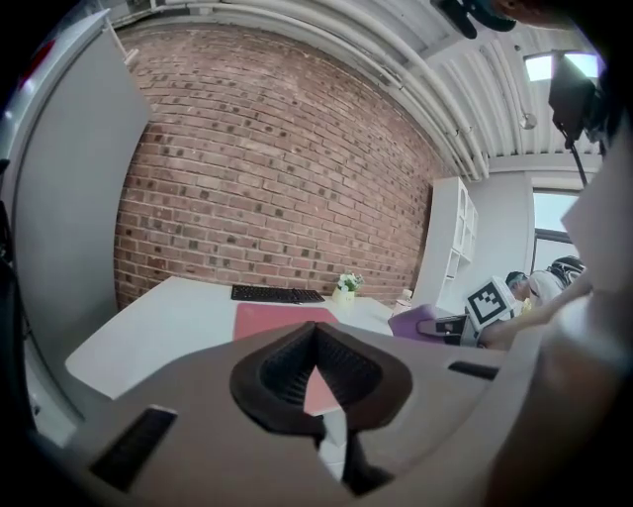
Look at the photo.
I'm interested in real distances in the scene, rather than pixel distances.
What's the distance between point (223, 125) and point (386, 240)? That's roughly 1235 mm.
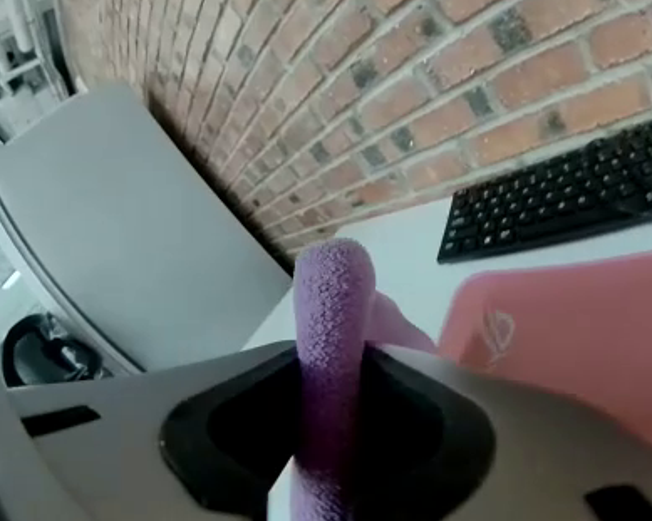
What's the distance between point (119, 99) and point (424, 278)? That's roughly 897 mm.
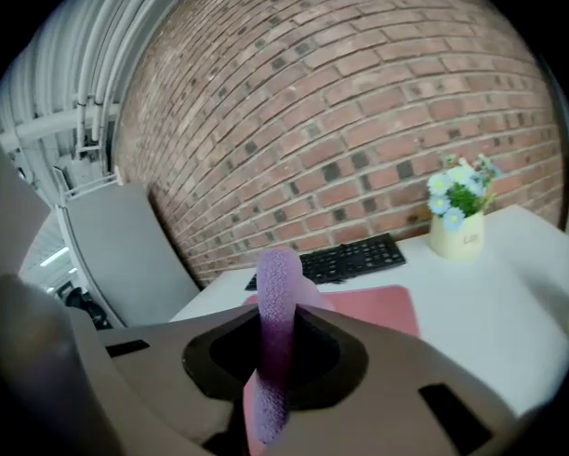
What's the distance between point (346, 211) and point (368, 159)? That's roughly 147 mm.
